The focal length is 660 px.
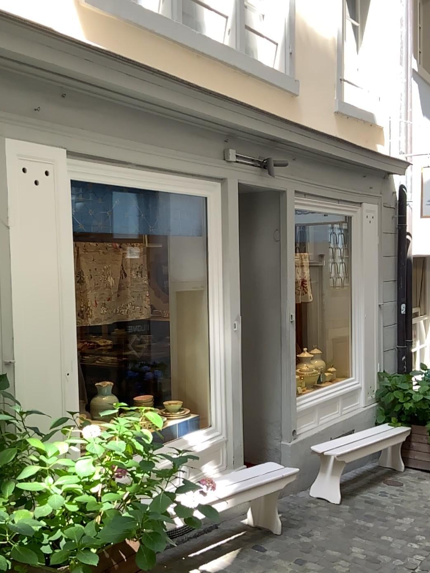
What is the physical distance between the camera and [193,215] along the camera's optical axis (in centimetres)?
491

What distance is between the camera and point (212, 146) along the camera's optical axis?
16.0 feet

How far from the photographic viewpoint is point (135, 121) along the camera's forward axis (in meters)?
4.21

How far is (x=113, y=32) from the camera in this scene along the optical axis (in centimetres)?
402

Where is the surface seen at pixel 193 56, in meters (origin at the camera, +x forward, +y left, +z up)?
(4.71, 0.15, 1.61)

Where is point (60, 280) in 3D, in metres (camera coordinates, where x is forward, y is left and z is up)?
(3.72, 0.86, 0.03)

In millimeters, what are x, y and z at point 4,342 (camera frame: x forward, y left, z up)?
(3377, 1066, -283)

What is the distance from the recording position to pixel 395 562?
432cm

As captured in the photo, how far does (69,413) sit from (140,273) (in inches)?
60.3

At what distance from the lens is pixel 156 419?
3.17 meters

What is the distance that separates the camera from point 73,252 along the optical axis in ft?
12.8

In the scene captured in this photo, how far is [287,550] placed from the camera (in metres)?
4.47

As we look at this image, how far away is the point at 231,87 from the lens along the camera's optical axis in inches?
193
